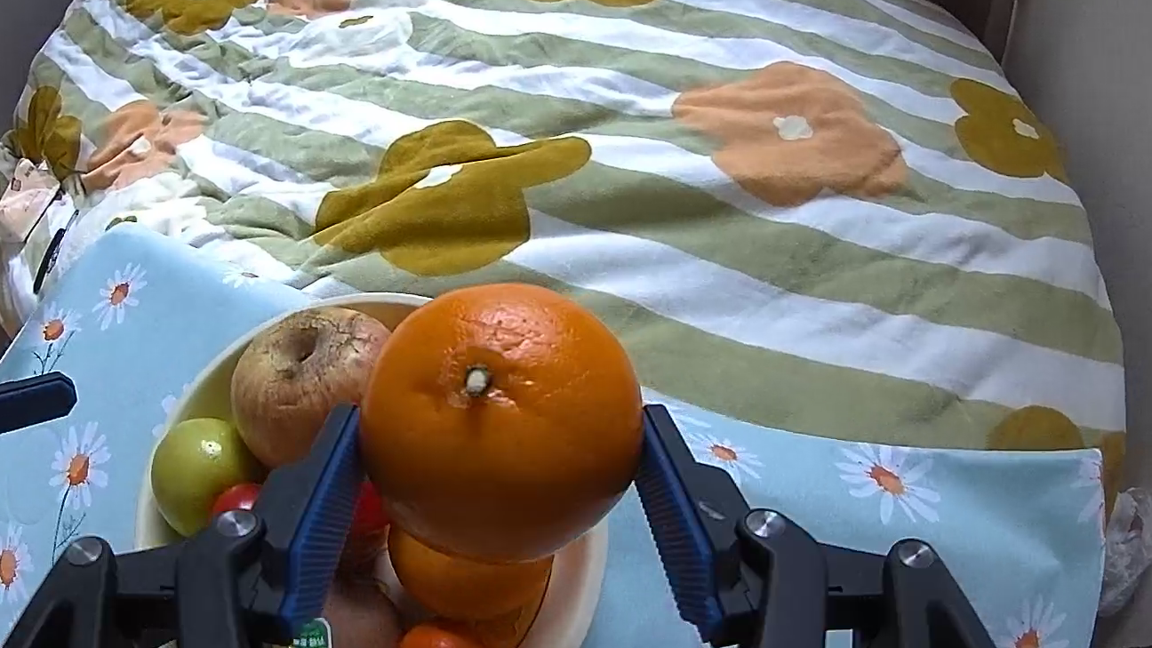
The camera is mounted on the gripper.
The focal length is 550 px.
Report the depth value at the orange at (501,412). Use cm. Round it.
9
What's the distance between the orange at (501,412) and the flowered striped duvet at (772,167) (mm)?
528
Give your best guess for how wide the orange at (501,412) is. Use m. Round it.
0.06
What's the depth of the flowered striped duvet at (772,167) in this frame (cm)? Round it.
51
